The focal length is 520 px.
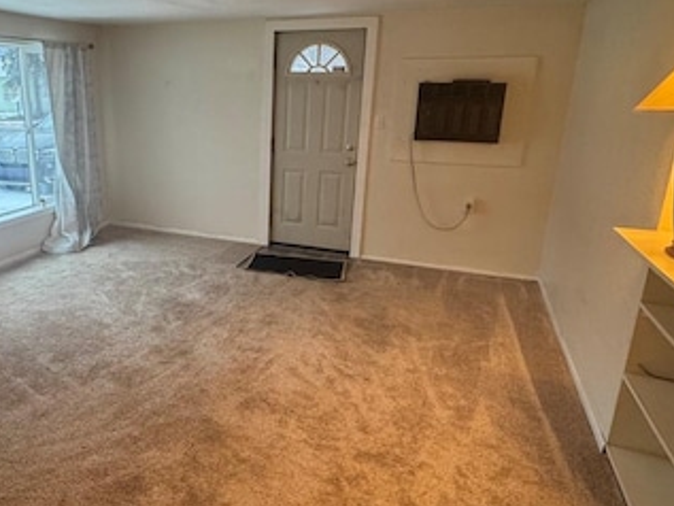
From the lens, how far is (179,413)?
90.8 inches

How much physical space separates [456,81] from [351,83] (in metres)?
0.81

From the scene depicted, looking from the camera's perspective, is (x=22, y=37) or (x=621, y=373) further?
(x=22, y=37)

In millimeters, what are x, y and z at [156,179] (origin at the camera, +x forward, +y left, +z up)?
(5079, 1919, 769)

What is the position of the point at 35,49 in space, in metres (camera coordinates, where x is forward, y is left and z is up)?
(3.91, 2.58, 1.74)

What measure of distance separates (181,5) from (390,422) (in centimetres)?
309

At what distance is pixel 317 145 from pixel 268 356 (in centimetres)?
236

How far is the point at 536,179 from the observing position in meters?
4.40

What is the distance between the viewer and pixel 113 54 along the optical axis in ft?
15.6

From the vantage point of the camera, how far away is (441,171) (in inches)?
177

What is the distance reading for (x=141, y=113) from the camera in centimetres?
490

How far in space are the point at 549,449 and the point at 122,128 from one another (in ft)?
14.9

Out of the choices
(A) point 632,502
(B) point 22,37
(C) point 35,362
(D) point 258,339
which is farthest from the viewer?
(B) point 22,37

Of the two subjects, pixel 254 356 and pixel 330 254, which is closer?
pixel 254 356

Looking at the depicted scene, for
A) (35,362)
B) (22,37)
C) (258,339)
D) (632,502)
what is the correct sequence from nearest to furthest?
(632,502)
(35,362)
(258,339)
(22,37)

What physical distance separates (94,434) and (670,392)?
2.17m

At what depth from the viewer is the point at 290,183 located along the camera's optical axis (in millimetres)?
4839

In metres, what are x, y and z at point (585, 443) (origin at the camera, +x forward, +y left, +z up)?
(2.53, -0.99, -0.81)

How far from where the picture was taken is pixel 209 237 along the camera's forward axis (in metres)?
5.10

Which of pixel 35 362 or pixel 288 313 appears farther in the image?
pixel 288 313

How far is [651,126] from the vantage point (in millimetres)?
2445

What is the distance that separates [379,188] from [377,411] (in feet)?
8.10

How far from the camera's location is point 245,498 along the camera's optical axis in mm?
1889
